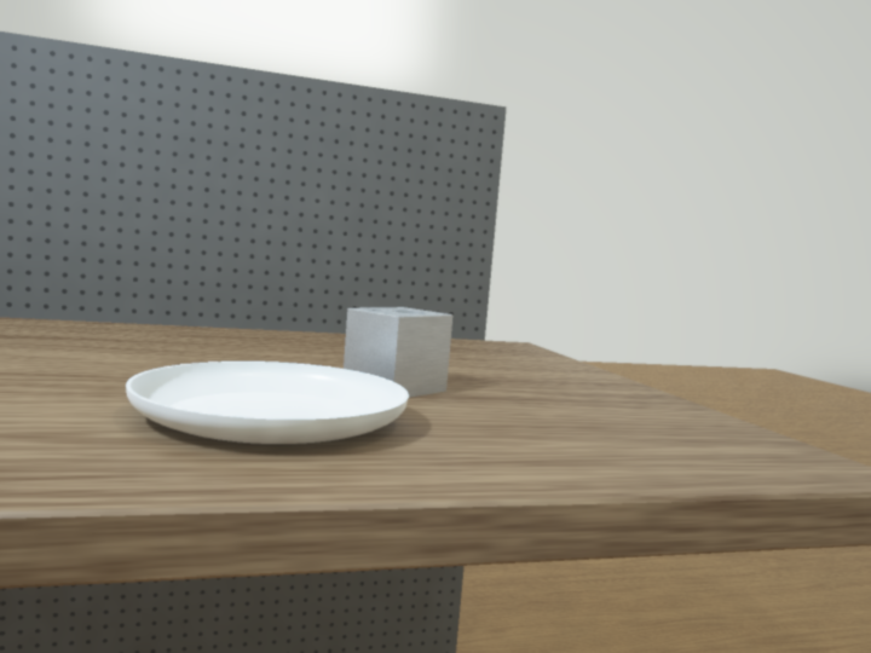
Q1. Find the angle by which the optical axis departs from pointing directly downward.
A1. 84°.

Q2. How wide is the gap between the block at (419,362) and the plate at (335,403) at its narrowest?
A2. 23 mm.

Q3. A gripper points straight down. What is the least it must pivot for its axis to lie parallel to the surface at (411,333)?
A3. 0°.

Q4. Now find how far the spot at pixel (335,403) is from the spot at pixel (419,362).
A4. 80 mm.

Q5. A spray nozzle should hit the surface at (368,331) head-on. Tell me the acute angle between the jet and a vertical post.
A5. 90°.

